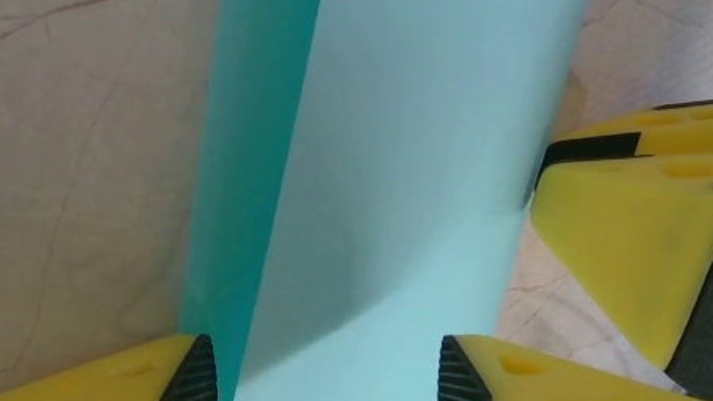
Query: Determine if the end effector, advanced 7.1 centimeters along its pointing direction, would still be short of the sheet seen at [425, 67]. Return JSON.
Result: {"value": false}
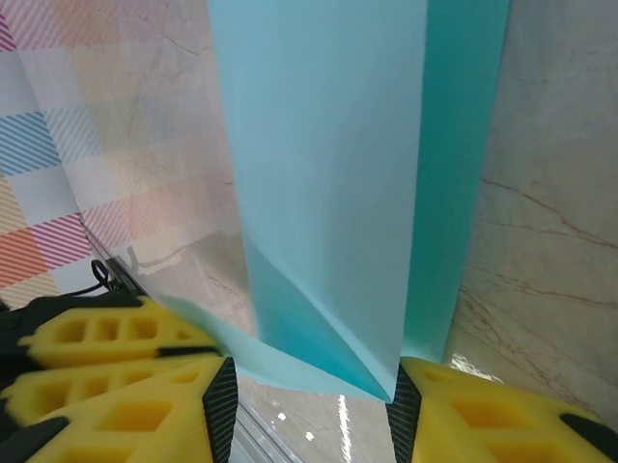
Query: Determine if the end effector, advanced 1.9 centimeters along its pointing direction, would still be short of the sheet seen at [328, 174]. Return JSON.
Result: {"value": true}
